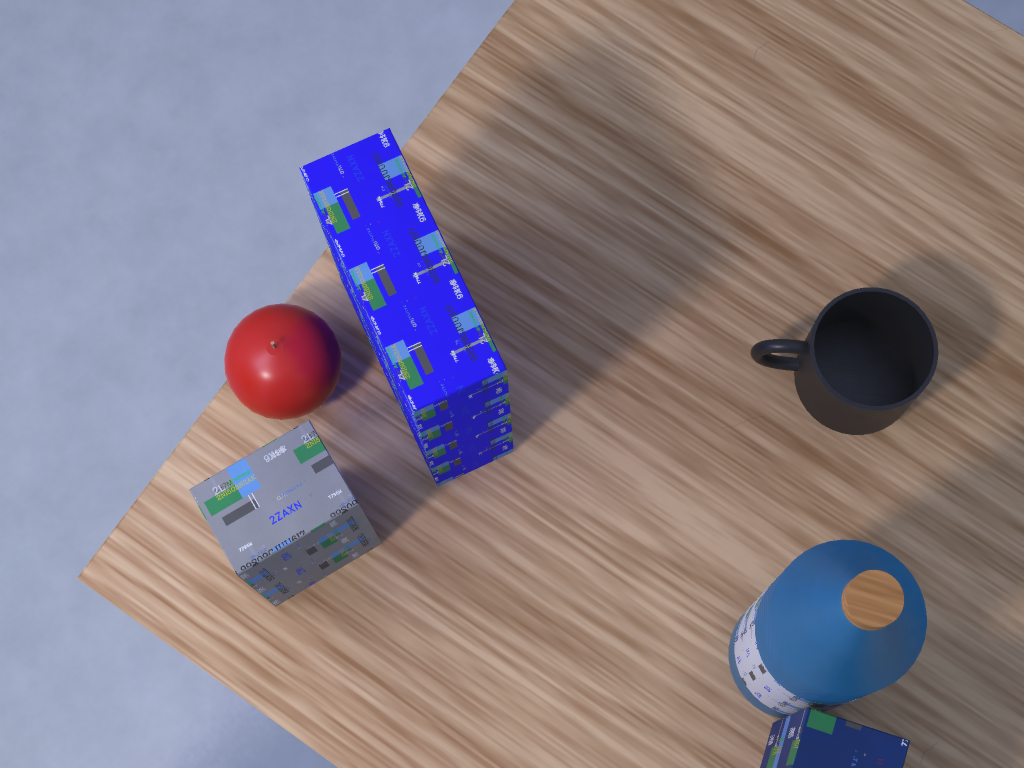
Prompt: Estimate how far from the lens the box seen at (413, 305) is. (in meters) Round it.
Response: About 1.0 m

Prompt: how far away is the bottle seen at (829, 630) from point (362, 213)
(in meters) Round it.
Response: About 0.4 m

Prompt: Along the viewing direction, how far away is point (556, 99) (meters)? Round it.
Response: About 1.3 m

Prompt: What distance is there between the mug seen at (859, 360) and the box seen at (413, 305) (meters)? Round it.
Response: About 0.4 m

